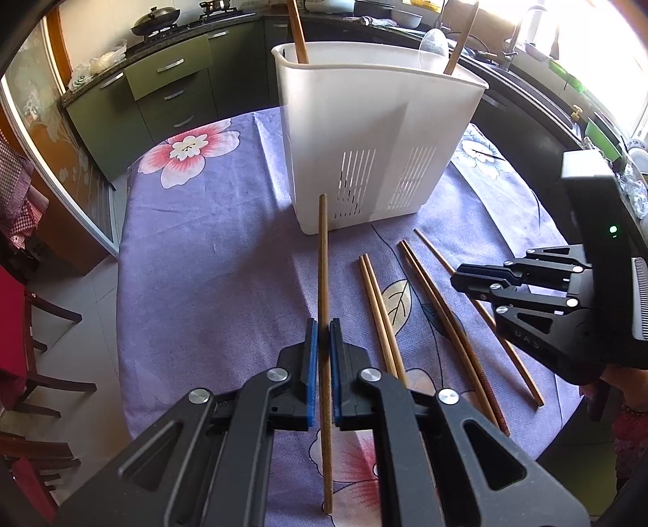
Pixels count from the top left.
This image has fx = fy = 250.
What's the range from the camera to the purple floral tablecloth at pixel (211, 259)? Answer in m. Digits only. 0.218
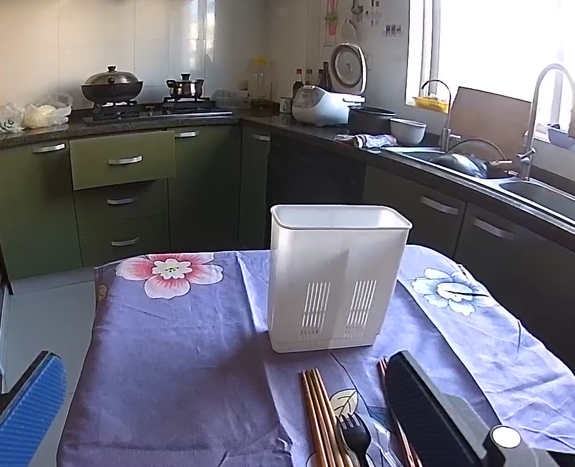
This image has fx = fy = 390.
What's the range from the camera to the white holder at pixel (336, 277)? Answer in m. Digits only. 0.397
